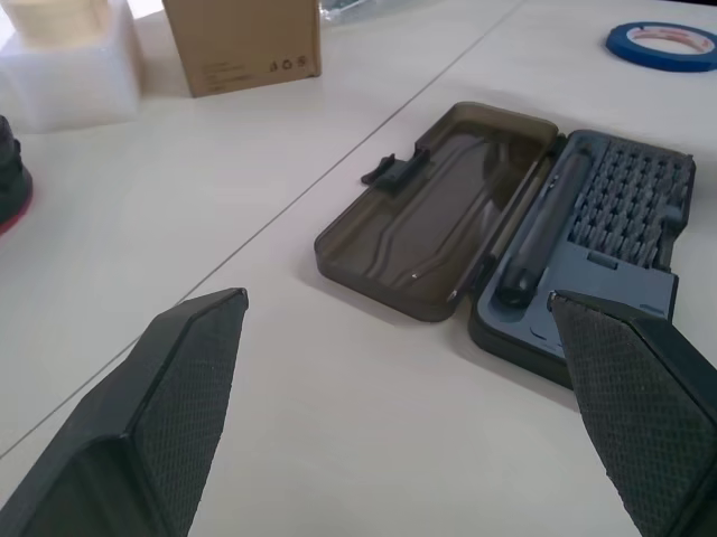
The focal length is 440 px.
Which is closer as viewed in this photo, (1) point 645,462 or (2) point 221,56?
(1) point 645,462

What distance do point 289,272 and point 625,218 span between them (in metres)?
0.186

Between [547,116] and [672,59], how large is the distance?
0.573ft

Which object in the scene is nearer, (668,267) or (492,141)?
(668,267)

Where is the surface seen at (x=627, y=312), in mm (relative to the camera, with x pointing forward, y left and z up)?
(79, -48, -7)

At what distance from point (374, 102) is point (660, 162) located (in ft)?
0.732

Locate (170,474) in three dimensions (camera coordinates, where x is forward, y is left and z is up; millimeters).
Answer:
(64, 27, -30)

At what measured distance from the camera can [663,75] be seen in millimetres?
421

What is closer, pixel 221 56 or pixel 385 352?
pixel 385 352

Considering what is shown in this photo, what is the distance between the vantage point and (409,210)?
27.3cm

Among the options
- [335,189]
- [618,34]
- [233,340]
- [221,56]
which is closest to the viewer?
[233,340]

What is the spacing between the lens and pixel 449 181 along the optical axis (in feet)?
0.968

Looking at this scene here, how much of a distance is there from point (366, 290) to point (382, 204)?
0.072 metres

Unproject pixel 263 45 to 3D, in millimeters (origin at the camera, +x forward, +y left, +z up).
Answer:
(393, 85, 203)

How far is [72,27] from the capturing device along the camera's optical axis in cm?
33.8

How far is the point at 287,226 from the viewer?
0.892 feet

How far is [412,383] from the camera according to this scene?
0.195 m

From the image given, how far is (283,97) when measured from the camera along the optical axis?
15.71 inches

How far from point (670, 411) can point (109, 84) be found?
1.378ft

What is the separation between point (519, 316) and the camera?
0.655 feet

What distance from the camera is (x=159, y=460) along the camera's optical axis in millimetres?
61

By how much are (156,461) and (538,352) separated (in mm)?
167

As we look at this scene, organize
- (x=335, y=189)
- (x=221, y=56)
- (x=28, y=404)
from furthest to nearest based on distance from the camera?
(x=221, y=56) > (x=335, y=189) > (x=28, y=404)
